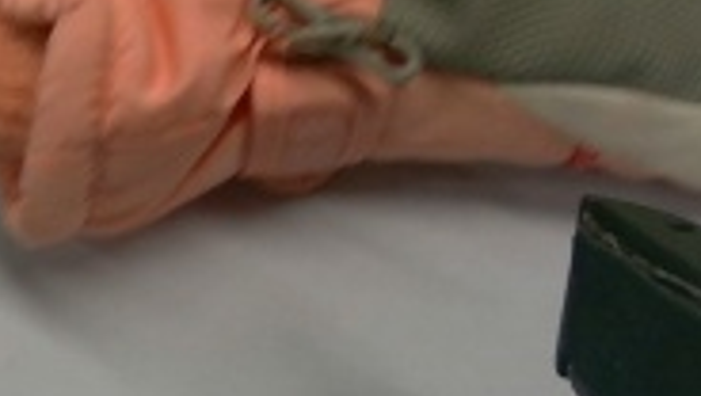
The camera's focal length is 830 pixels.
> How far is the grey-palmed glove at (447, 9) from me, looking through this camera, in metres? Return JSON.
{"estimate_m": 0.136}
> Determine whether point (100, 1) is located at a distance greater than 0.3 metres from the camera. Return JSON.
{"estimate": false}
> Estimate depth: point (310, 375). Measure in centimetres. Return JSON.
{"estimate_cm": 14.5}
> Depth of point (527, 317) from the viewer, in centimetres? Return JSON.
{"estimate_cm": 15.4}
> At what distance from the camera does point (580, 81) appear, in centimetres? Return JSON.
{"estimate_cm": 14.2}
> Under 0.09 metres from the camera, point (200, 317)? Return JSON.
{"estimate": false}
